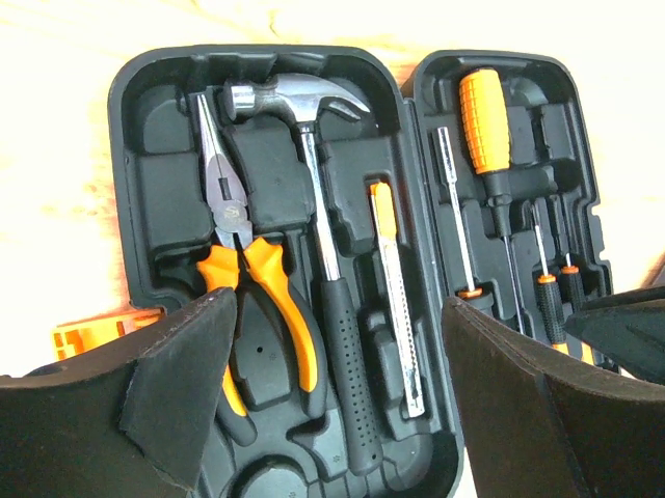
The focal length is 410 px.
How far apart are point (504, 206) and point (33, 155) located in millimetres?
251

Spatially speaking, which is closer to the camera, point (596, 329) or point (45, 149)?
point (45, 149)

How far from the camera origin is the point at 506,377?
90 millimetres

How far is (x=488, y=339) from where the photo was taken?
101 mm

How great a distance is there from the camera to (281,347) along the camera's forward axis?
197 millimetres

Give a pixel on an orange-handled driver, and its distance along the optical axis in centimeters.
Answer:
(486, 108), 24.6 centimeters

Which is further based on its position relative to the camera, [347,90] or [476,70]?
[476,70]

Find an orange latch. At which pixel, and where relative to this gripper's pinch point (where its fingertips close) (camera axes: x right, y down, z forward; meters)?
(94, 334), offset (-0.108, 0.018, 0.029)

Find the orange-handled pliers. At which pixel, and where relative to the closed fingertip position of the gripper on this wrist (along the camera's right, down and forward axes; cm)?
(260, 295), offset (-3.7, 0.2, 4.3)

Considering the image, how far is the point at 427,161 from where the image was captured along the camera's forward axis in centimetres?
22.2

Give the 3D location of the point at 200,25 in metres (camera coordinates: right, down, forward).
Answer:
(-0.072, -0.117, 0.207)

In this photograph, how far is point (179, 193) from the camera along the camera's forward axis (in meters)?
0.17

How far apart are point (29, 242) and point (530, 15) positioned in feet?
1.19

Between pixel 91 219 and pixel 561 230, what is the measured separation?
0.28 m

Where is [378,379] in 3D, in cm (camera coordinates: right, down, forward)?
(2.1, 6.8, 21.8)

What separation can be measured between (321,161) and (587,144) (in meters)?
0.20

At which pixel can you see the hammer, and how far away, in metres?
(315, 172), 0.205 metres

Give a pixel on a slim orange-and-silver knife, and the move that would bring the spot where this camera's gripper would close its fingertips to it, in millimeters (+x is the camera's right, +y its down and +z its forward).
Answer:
(395, 292), offset (31, 3, 70)

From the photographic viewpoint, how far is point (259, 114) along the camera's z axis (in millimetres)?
196

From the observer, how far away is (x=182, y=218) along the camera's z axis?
175mm

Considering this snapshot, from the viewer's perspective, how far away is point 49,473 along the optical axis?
0.06 meters

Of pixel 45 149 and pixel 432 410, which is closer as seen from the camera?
pixel 45 149
